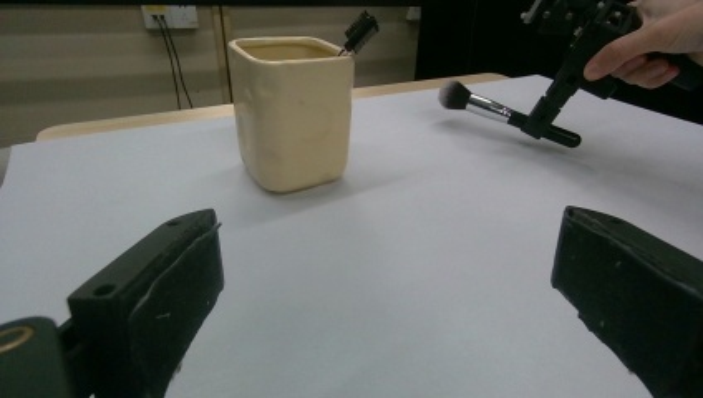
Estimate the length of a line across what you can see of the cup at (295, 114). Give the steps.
True span ≈ 13.3 cm
Edges: (290, 37), (300, 189)
Span in the image = √((300 − 290)² + (189 − 37)²) = 152 px
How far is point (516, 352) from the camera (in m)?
0.192
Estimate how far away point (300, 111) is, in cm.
26.2
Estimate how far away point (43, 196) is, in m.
0.280
